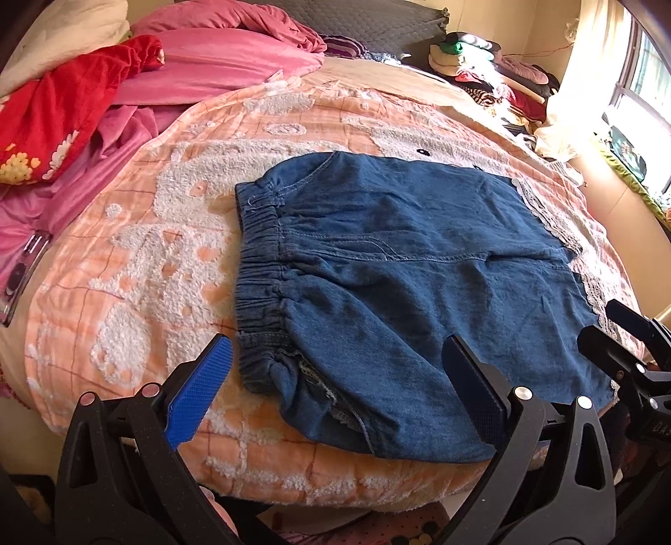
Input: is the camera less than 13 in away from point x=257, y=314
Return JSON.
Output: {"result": true}
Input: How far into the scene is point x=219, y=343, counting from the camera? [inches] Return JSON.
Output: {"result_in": 3.9}
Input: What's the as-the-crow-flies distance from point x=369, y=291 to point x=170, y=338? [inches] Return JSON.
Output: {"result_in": 6.1}
